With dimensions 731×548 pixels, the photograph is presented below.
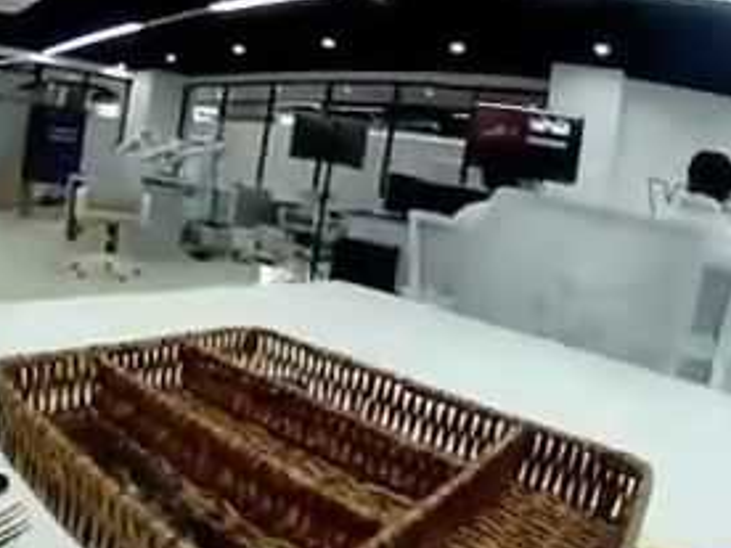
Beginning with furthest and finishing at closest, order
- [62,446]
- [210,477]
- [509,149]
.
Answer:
[509,149] → [210,477] → [62,446]

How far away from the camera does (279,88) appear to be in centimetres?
555.4

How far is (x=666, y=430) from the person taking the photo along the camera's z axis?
0.557m

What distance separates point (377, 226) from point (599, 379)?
3.665 meters

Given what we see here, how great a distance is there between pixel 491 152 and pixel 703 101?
249.3cm

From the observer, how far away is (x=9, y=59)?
4.529 m

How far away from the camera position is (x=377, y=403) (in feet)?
1.366

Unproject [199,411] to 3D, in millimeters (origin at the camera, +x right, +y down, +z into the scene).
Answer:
(-121, 101, 391)

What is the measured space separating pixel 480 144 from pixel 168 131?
3594 mm

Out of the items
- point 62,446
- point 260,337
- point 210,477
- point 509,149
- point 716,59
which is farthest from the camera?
point 716,59

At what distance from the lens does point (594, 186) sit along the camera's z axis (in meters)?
4.464

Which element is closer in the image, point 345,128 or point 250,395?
point 250,395

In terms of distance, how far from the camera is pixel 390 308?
0.939m

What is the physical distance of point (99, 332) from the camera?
21.30 inches

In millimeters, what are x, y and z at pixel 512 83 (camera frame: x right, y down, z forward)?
(1430, -1817, 5033)

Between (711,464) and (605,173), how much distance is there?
4417 mm

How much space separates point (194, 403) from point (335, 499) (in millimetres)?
202

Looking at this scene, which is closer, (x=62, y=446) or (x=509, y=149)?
(x=62, y=446)

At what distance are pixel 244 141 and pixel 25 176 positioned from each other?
7.481 ft

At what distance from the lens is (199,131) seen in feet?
18.011

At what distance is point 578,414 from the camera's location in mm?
563

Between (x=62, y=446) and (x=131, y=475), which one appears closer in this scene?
(x=62, y=446)

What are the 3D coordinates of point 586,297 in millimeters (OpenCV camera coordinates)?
(403, 38, 966)
